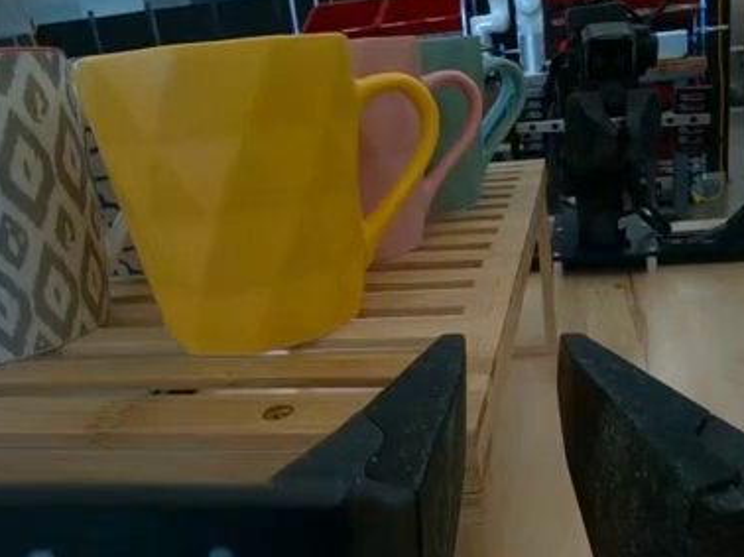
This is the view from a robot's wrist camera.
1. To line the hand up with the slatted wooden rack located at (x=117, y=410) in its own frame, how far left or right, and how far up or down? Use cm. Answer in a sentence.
The alignment correction needed for the slatted wooden rack located at (x=117, y=410) in the gripper's frame is 11.4cm to the left and 5.1cm down.
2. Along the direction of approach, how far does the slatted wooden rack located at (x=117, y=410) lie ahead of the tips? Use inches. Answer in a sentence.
The forward distance from the fingertips along the approach axis to the slatted wooden rack located at (x=117, y=410) is 2.5in.
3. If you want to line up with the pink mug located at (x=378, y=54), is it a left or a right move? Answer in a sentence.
Relative to the gripper, the pink mug located at (x=378, y=54) is on the left.
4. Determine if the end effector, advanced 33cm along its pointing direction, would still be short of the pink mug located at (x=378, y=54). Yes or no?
No.
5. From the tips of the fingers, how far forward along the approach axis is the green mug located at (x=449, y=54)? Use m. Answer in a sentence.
The along-axis distance from the fingertips to the green mug located at (x=449, y=54) works out to 0.259m.
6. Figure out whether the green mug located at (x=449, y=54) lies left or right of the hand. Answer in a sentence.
Compared with the jaws, the green mug located at (x=449, y=54) is off to the left.
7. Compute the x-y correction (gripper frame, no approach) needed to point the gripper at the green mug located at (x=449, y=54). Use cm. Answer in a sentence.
The in-plane displacement from the gripper axis to the green mug located at (x=449, y=54) amounts to 2.0cm to the left and 4.2cm up.
